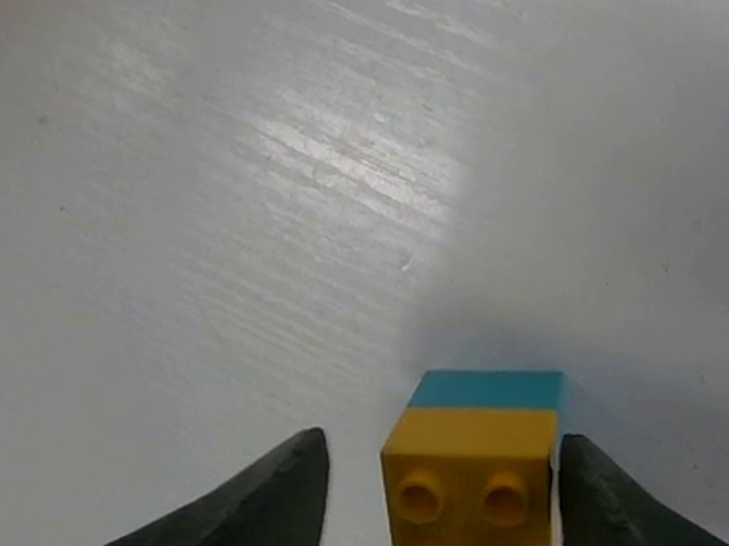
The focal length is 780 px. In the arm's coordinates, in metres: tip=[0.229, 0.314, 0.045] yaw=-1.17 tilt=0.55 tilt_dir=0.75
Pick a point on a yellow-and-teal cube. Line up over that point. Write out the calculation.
Yellow-and-teal cube: at (473, 515)
Going straight down, the gripper lands at: (440, 451)
Error right in the picture ≈ 0.009 m
Error up in the picture ≈ -0.008 m
Picture right, in the arm's axes = (cos(yaw), sin(yaw)) = (cos(-1.17), sin(-1.17)) = (0.390, -0.921)
Picture up, in the arm's axes = (-sin(yaw), cos(yaw)) = (0.921, 0.390)
Move = error right · picture right + error up · picture up = 0.009 · (0.390, -0.921) + (-0.008) · (0.921, 0.390) = (-0.004, -0.011) m
Target = tip + move = (0.229, 0.314) + (-0.004, -0.011) = (0.225, 0.303) m
Length of the move = √((-0.004)² + (-0.011)²) = 0.012 m
Lined up already (within 0.02 m)? 0.012 < 0.02, so yes
